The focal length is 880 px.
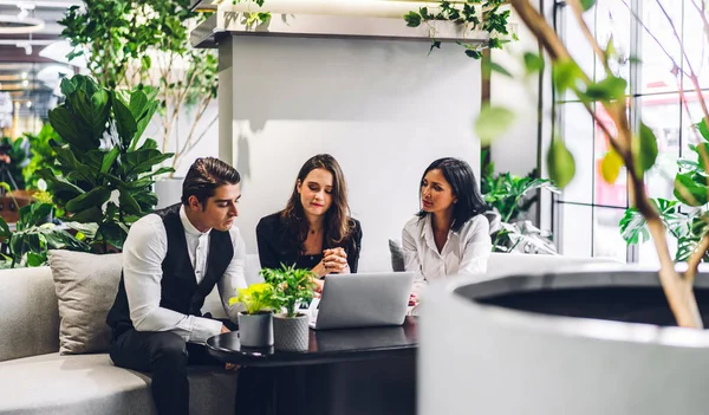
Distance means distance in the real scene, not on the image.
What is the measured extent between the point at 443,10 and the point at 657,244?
4.53m

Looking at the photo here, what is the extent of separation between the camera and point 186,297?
379 centimetres

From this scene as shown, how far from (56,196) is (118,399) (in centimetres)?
151

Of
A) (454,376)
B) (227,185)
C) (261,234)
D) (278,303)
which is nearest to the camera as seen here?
(454,376)

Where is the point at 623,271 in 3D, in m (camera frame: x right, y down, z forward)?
(0.22, 0.05, 0.72)

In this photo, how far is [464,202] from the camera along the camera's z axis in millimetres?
4465

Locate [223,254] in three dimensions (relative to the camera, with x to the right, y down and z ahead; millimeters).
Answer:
(-575, 208, 3885)

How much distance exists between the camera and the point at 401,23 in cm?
493

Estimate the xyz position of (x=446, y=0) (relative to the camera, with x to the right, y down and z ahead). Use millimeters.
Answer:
(509, -1150, 4906)

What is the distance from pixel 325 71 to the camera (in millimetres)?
5051

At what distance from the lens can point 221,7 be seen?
4699mm

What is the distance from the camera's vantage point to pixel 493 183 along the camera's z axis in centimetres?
679

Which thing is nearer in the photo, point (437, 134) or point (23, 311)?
point (23, 311)

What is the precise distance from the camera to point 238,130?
4863 mm

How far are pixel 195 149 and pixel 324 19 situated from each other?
757 centimetres

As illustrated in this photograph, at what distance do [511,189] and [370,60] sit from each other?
6.08 feet

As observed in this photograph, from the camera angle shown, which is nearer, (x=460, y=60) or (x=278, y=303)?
(x=278, y=303)

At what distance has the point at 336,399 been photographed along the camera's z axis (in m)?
3.44

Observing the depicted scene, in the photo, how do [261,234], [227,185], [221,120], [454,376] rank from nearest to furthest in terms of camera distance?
[454,376]
[227,185]
[261,234]
[221,120]

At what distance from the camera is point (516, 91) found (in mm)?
7410

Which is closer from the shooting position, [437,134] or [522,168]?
[437,134]

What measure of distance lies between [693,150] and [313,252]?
7.16 feet

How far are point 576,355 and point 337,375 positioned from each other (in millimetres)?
3033
